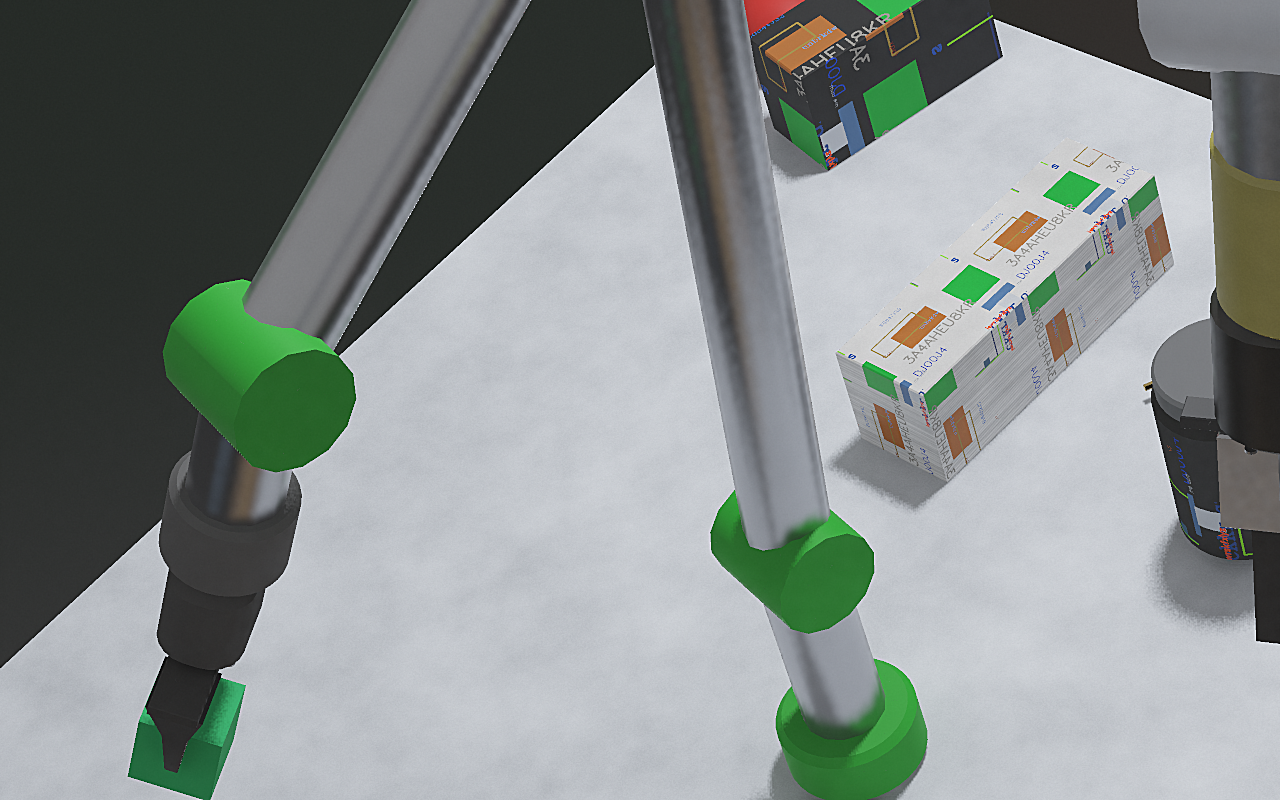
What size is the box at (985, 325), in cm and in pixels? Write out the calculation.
Real size ≈ 21.4 cm
Edge pixels: (867, 440), (1145, 171)
Apparent size = sqrt((1145 - 867)^2 + (440 - 171)^2) = 387 px
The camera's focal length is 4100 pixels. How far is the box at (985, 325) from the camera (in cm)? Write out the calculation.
Depth = focal length * real size / apparent size = 4100 * 21.4 / 387 = 226.7 cm
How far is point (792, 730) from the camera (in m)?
2.09
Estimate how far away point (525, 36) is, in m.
3.60
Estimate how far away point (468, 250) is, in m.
2.48
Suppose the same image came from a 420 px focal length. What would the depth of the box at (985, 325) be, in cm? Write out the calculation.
Depth = focal length * real size / apparent size = 420 * 21.4 / 387 = 23.2 cm
